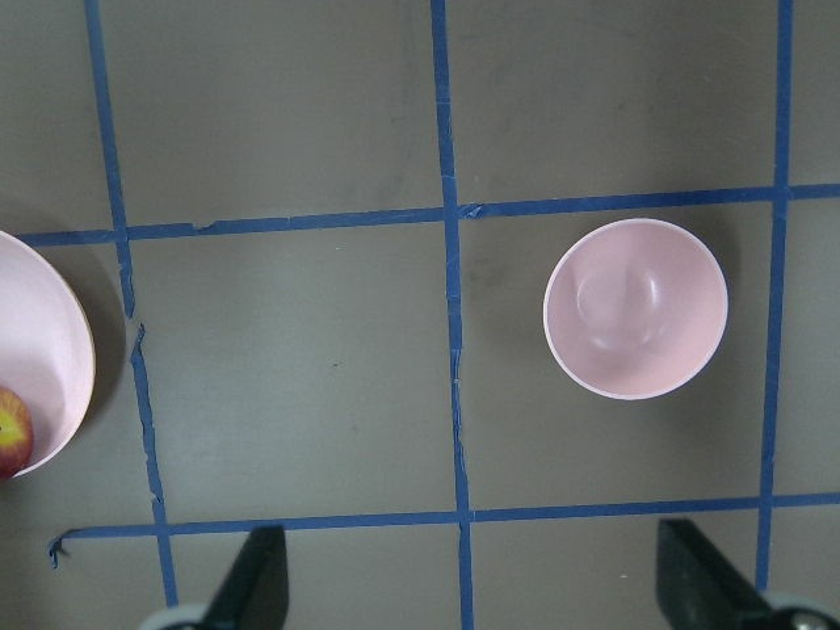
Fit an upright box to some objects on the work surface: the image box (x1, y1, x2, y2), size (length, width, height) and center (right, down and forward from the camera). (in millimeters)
pink bowl: [543, 219, 728, 399]; [119, 112, 51]; [146, -5, 427] mm

